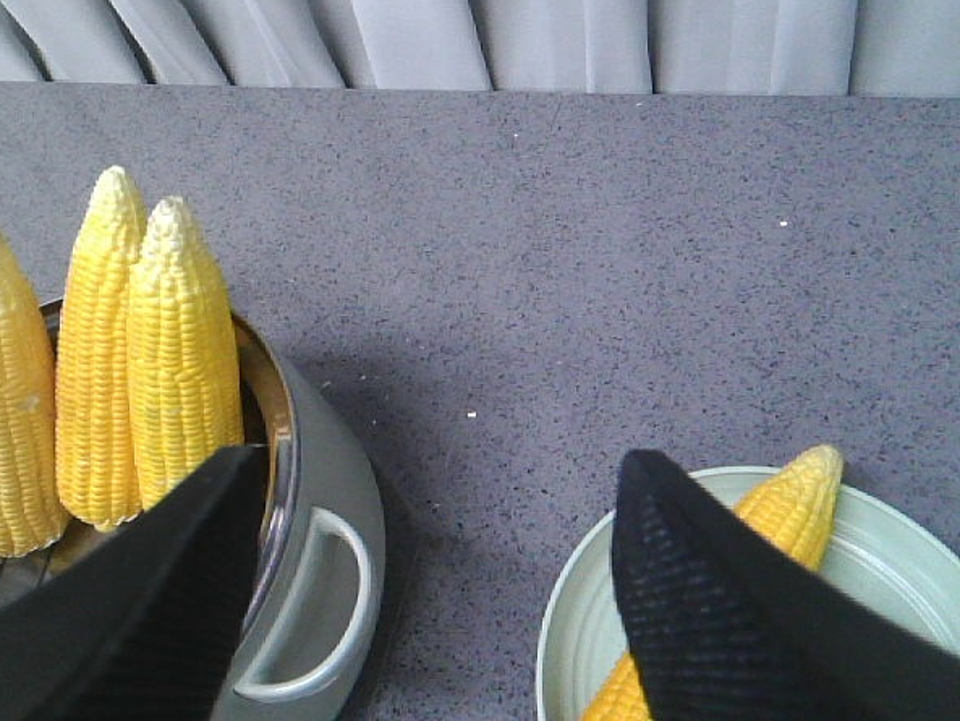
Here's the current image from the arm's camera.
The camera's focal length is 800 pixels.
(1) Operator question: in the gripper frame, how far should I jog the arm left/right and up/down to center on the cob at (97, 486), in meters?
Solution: 0.163 m left and 0.150 m down
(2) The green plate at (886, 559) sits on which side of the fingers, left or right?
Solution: right
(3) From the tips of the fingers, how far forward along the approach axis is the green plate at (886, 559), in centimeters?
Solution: 19.0 cm
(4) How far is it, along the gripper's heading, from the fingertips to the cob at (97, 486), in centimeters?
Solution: 23.5 cm
